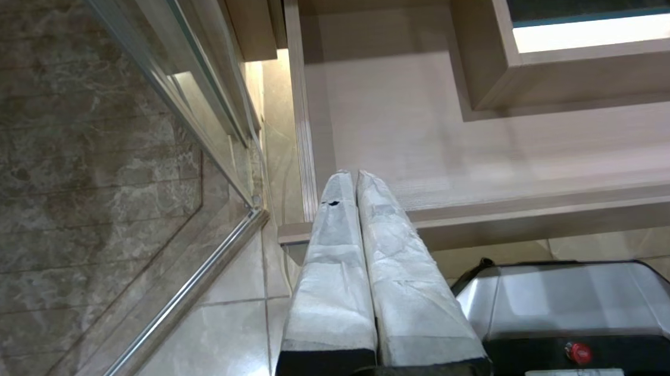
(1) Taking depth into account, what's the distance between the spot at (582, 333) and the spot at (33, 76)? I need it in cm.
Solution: 107.9 cm
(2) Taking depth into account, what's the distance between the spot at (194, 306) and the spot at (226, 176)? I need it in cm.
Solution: 30.8 cm
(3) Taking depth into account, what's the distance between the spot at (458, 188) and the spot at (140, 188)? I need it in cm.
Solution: 58.0 cm
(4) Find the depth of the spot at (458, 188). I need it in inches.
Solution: 21.4 in
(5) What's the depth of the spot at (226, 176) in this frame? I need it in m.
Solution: 0.520 m
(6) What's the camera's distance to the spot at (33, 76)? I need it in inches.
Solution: 31.2 in
